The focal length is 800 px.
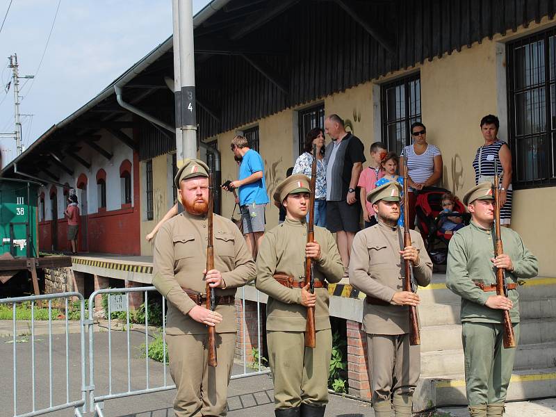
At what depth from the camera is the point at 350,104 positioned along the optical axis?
12508 millimetres

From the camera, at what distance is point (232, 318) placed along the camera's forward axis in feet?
17.2

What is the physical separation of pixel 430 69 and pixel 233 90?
6967 mm

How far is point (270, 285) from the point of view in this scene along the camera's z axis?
5438mm

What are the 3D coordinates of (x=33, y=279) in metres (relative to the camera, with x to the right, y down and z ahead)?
(-5.97, 1.74, 19.48)

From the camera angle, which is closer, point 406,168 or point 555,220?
point 406,168

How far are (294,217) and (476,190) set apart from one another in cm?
132

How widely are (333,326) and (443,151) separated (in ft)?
9.69

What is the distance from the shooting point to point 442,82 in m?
10.4

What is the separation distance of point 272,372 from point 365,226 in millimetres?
5139

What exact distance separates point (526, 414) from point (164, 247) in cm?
322

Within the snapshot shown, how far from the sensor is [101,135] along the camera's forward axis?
26047 mm

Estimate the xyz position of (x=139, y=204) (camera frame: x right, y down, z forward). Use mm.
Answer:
(-4117, -114, 23734)

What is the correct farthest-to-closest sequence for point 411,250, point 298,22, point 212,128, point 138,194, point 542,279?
point 138,194, point 212,128, point 298,22, point 542,279, point 411,250

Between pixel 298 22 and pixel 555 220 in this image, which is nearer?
pixel 555 220

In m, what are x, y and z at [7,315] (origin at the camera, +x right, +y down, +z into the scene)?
(-5.62, 2.21, 16.59)

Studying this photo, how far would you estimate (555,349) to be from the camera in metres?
7.24

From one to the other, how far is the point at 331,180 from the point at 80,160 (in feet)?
67.4

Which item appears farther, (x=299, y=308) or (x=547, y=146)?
(x=547, y=146)

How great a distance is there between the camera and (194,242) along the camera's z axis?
5207 mm

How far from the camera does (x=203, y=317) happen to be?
4957mm

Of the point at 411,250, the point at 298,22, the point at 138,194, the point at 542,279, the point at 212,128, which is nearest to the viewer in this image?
the point at 411,250

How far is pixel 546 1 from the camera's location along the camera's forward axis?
852 cm
